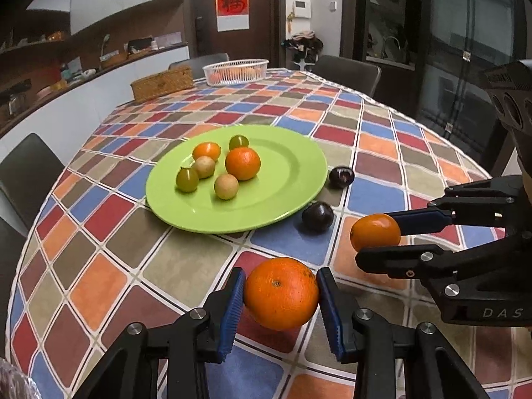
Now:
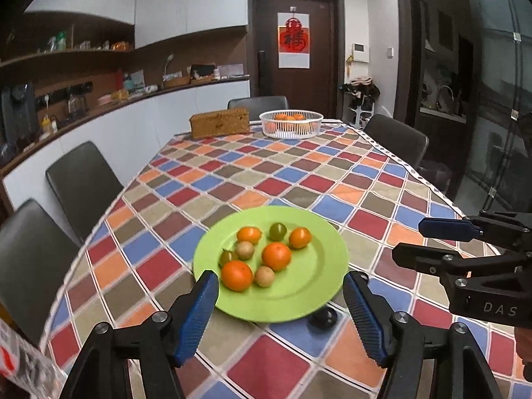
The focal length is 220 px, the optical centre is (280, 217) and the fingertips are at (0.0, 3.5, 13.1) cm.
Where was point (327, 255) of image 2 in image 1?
[299, 157]
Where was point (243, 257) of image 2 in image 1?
[203, 175]
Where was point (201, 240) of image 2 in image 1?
[151, 171]
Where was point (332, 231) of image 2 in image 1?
[301, 138]
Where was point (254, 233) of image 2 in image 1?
[212, 148]
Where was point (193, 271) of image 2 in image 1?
[147, 205]
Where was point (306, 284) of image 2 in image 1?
[282, 188]
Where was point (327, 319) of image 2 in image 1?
[319, 215]
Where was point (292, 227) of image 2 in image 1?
[254, 141]
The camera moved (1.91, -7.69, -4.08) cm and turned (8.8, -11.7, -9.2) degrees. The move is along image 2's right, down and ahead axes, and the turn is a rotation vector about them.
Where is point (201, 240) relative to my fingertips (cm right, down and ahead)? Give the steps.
Same point in image 1: (151, 171)
Lens distortion: too large to triangulate
Estimated depth: about 31.8 cm
Right of the camera: about -12.0 cm
Down from the camera: about 3.5 cm
From the fingertips = (right, down, depth) - fingertips = (-12.0, 3.5, 31.8) - (0.0, 3.5, 13.1) = (-12.0, 0.0, 18.7) cm
If I closed now, would that point be between the fingertips? no
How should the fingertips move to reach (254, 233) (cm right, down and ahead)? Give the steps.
Same point in image 1: (212, 148)
Lens distortion: too large to triangulate
Estimated depth: about 31.8 cm
Right of the camera = (x - centre x) * depth / focal length = (254 - 280) * 31.8 / 220 = -3.8 cm
Down from the camera = (y - centre y) * depth / focal length = (233 - 217) * 31.8 / 220 = 2.3 cm
From the fingertips = (right, down, depth) - fingertips = (-3.8, 2.3, 31.8) - (0.0, 3.5, 13.1) = (-3.8, -1.2, 18.7) cm
If I closed now, would that point be between the fingertips? no
